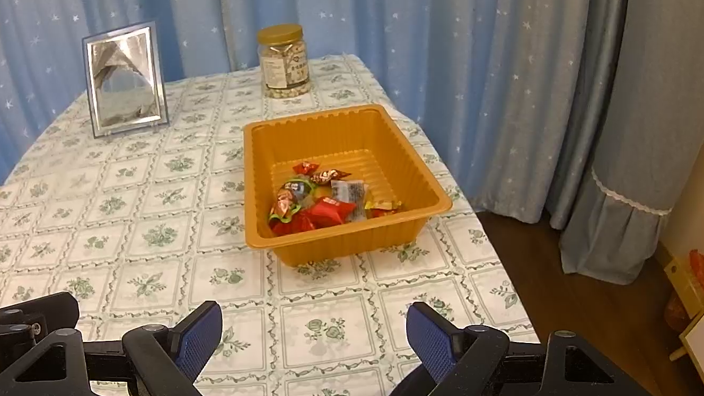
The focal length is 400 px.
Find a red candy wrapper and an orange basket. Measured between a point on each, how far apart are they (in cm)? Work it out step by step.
Red candy wrapper: pixel (305, 168), depth: about 55.4 cm
Orange basket: pixel (361, 142), depth: about 60.4 cm
Offset in the image plane: about 9.7 cm
Depth offset = 60.4 - 55.4 = 5.0 cm
Straight-line distance = sqrt(offset in the image plane^2 + depth offset^2) = sqrt(9.7^2 + 5.0^2) = 10.9 cm
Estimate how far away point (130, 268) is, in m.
0.455
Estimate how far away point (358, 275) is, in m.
0.419
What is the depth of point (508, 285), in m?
0.383
